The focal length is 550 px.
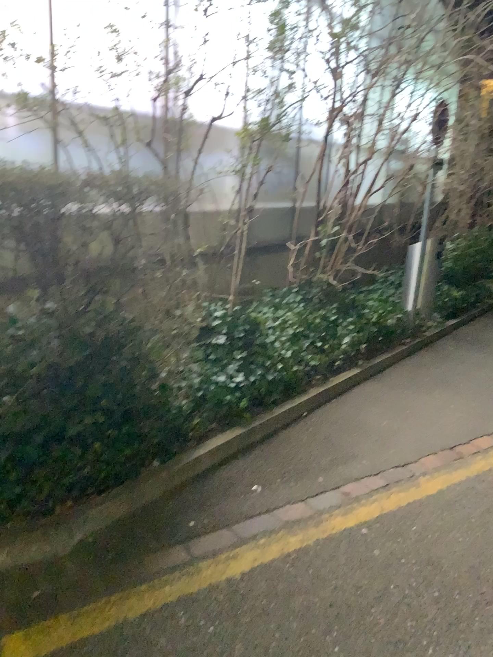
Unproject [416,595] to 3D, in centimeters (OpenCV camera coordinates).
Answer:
(66, 106, 211)

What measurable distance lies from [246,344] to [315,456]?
37.8 inches

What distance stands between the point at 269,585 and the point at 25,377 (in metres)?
1.25

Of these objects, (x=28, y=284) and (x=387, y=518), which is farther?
(x=387, y=518)

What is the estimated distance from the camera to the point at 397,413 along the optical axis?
12.4ft

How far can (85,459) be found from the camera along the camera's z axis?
247 cm

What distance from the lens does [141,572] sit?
2.13 metres

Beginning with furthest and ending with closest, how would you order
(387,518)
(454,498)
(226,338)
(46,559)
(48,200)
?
(226,338) → (454,498) → (387,518) → (46,559) → (48,200)

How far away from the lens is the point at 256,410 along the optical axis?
3467 mm

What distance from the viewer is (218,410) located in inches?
128

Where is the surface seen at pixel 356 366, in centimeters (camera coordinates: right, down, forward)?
(90, 37, 440)

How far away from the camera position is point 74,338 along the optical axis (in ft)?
7.21

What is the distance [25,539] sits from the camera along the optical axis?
7.19ft

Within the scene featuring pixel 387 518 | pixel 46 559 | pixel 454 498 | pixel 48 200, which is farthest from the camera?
pixel 454 498

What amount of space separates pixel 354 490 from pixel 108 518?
124 cm

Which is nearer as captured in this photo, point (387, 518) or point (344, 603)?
point (344, 603)

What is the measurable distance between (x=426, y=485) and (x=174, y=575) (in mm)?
1483

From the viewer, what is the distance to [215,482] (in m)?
2.77

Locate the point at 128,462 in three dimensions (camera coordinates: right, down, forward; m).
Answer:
(-0.56, 0.68, 2.62)

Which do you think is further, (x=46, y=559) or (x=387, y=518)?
(x=387, y=518)

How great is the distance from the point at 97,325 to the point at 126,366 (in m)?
0.29

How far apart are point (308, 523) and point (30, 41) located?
2.84 m

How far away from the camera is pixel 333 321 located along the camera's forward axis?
15.4 ft
